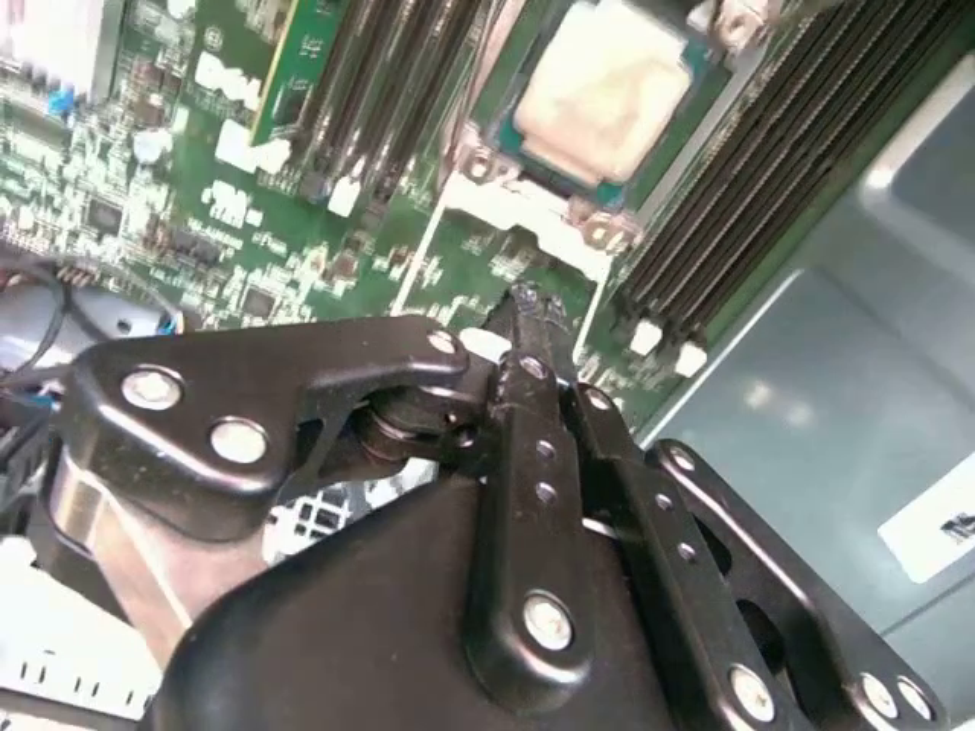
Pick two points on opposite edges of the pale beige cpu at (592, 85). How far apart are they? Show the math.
Physical span ≈ 4.3 cm
Edge pixels: (541, 55), (663, 127)
Apparent span = √((663 - 541)² + (127 - 55)²) = 142 px
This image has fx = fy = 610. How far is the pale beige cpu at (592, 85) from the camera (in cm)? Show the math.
Distance from the camera = focal length × physical span / apparent span = 610 × 4.3 / 142 = 18.5 cm
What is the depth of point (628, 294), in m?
0.219
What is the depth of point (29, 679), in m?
0.222
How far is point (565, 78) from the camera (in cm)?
17.7
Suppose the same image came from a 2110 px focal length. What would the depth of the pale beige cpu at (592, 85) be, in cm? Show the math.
Distance from the camera = focal length × physical span / apparent span = 2110 × 4.3 / 142 = 63.9 cm
